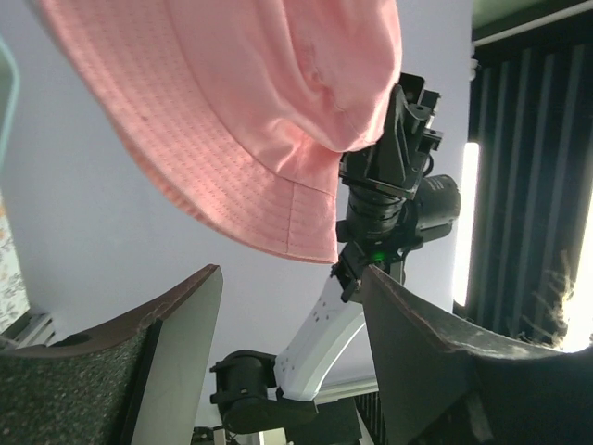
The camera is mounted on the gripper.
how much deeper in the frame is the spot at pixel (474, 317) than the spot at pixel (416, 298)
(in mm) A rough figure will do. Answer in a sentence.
The spot at pixel (474, 317) is 2587 mm farther back.
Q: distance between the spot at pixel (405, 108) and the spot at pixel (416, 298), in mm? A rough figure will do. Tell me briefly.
Roughly 222 mm in a straight line.
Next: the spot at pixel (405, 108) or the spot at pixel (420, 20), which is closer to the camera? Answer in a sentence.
Pretty sure it's the spot at pixel (405, 108).
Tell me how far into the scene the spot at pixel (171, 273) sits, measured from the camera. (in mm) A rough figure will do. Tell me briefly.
777 mm from the camera.
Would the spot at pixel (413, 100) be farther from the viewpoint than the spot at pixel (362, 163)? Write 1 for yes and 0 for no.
1
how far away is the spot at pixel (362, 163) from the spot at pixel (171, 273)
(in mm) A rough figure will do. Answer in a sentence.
I'd say 605 mm.
